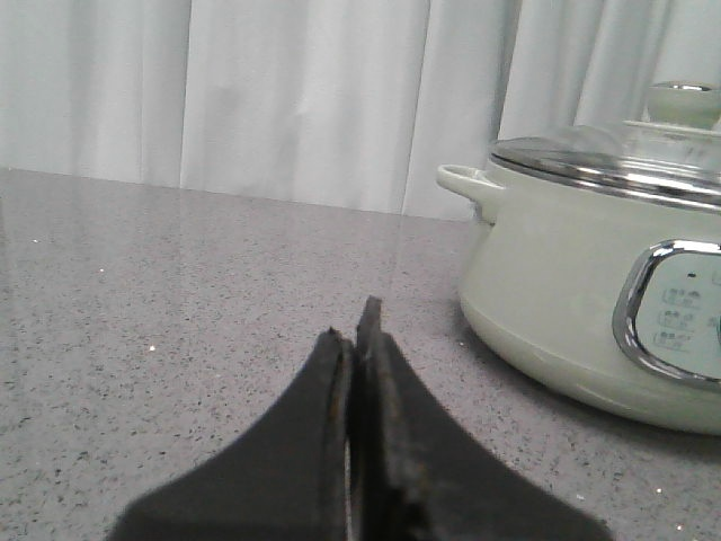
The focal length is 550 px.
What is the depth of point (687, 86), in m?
0.350
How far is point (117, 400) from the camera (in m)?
0.291
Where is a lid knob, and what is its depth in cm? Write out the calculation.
Position in the image: (677, 102)
Endpoints: (681, 124), (687, 81)
Apparent size = √((687 − 681)² + (124 − 81)²) = 43 px
Real size ≈ 2.7 cm
Distance from the camera = focal length × real size ÷ apparent size = 550 × 2.7 ÷ 43 = 34.5 cm
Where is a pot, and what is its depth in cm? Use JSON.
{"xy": [592, 275], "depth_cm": 30.0}
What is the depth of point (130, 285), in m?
0.438
